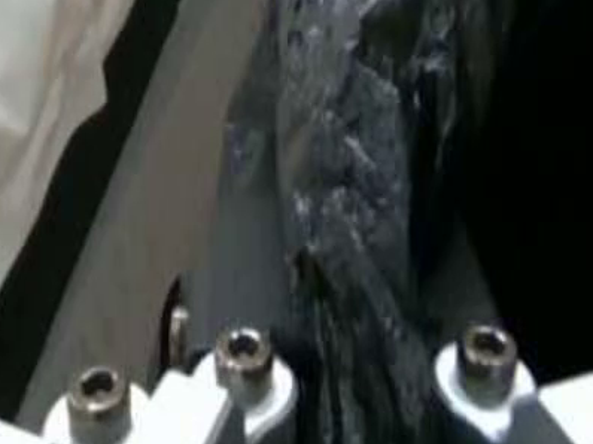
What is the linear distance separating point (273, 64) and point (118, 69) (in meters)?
0.585

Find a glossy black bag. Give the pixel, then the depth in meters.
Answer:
(580,21), 0.175 meters

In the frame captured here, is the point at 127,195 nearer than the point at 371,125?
No

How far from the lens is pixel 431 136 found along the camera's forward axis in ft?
0.376

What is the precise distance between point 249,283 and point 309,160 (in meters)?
0.016

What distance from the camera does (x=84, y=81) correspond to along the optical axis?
478 millimetres

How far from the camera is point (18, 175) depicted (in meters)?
0.421

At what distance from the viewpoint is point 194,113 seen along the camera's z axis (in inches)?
31.47

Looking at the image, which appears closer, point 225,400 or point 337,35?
point 225,400

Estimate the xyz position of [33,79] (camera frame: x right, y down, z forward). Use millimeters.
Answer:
(-154, -63, 415)

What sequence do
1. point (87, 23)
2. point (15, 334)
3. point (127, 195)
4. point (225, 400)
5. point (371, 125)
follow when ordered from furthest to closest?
point (127, 195)
point (15, 334)
point (87, 23)
point (371, 125)
point (225, 400)

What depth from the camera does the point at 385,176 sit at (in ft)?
0.352

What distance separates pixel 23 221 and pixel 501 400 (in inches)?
15.28

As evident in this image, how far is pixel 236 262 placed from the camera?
0.109 metres

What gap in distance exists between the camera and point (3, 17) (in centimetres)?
38.9

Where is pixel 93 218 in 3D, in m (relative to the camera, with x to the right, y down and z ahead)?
(-0.182, -0.003, 0.640)

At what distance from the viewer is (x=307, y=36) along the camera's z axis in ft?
0.403

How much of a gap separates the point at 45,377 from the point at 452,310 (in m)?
0.522
